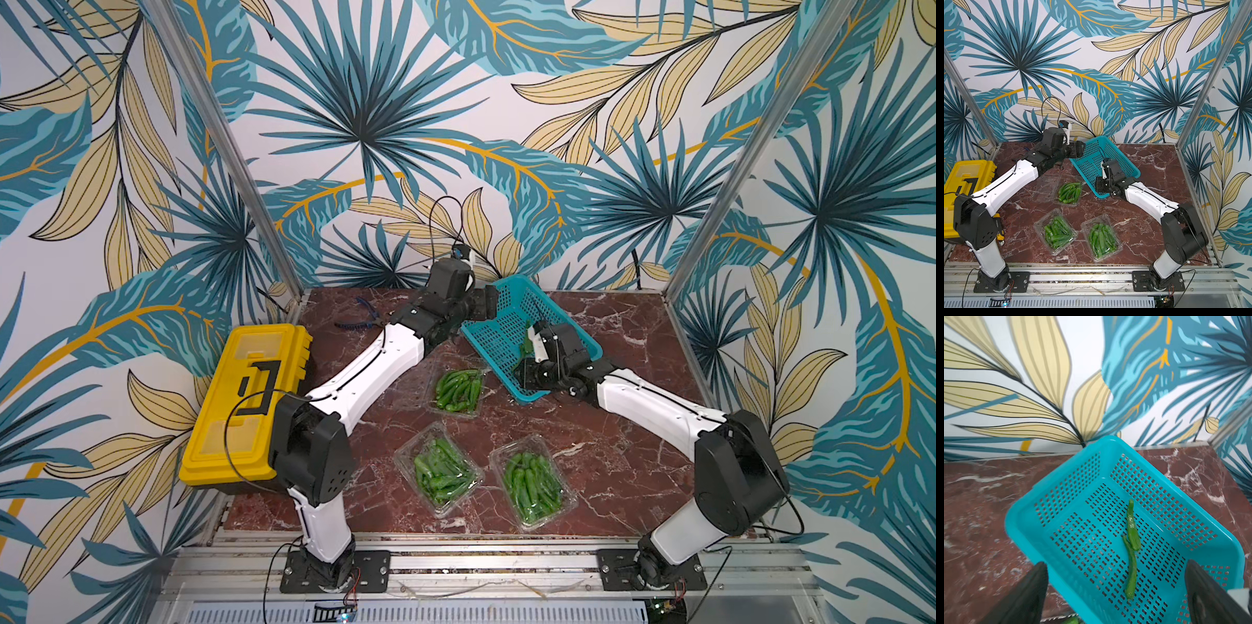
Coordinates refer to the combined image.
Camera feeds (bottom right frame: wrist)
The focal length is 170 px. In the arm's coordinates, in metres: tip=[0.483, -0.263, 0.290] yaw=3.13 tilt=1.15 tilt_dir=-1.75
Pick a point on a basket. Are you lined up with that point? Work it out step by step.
Basket: pixel (1066, 487)
Going straight down, the gripper lands at: (1071, 590)
Gap right in the picture ≈ -0.028 m
Gap up in the picture ≈ 0.157 m
Picture right, in the arm's axes = (cos(yaw), sin(yaw)) = (cos(3.13), sin(3.13)) = (-1.000, 0.012)
Picture up, in the arm's axes = (-sin(yaw), cos(yaw)) = (-0.012, -1.000)
Move = gap right × picture right + gap up × picture up = -0.028 × (-1.000, 0.012) + 0.157 × (-0.012, -1.000) = (0.026, -0.157) m
Target = tip + move = (0.483, -0.263) + (0.026, -0.157) = (0.509, -0.420) m
Distance to move = √(0.026² + (-0.157)²) = 0.159 m
Lined up (within 0.02 m)? 0.159 ≥ 0.02, so no
